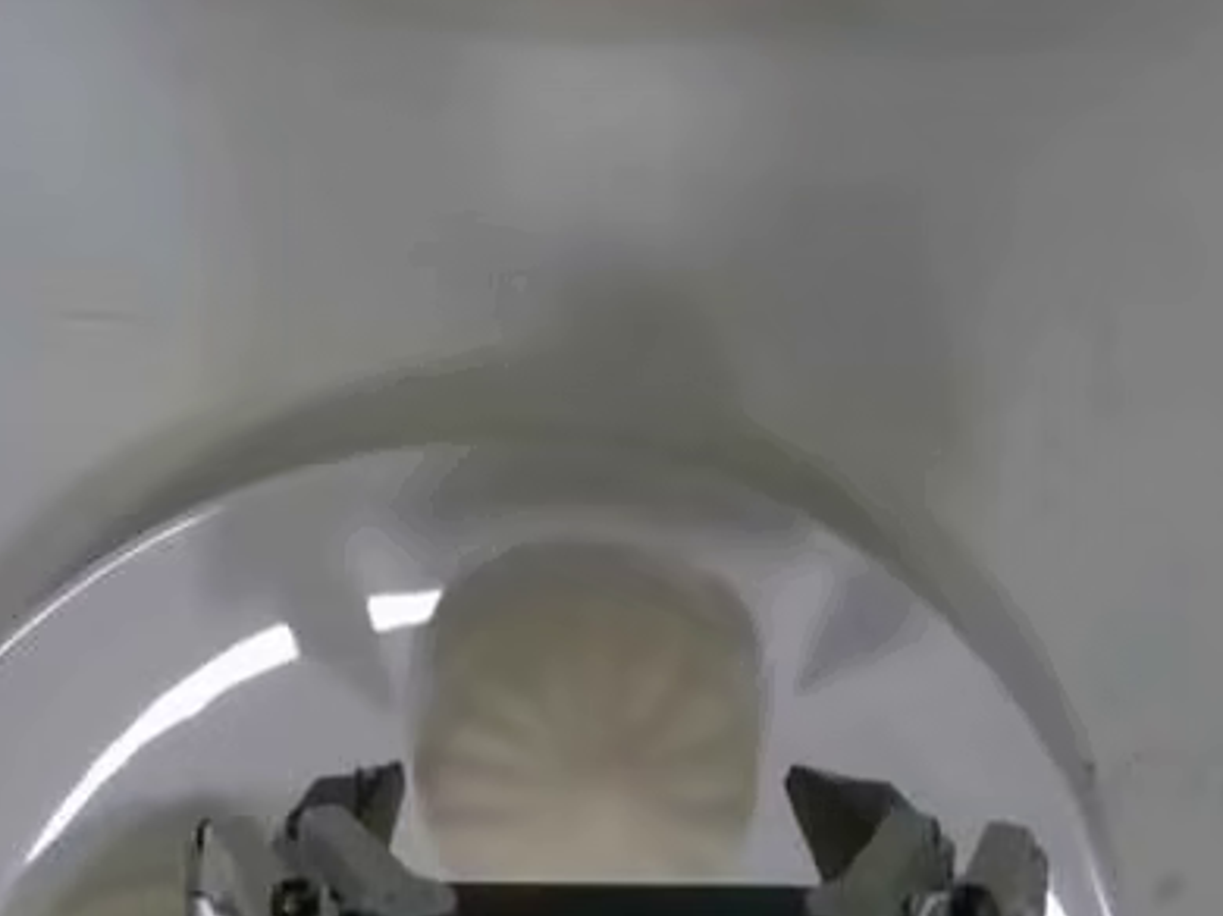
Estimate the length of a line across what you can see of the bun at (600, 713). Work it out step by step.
True size ≈ 8.6 cm
Edge pixels: (415, 713), (763, 713)
Apparent size = 763 - 415 = 348 px
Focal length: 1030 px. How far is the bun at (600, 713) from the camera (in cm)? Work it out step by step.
Distance from the camera = focal length * true size / apparent size = 1030 * 8.6 / 348 = 25.5 cm
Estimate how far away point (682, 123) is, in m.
0.265
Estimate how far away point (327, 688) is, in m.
0.242
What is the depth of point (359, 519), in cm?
23.4
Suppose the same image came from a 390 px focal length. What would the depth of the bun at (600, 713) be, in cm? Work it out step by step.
Distance from the camera = focal length * true size / apparent size = 390 * 8.6 / 348 = 9.6 cm
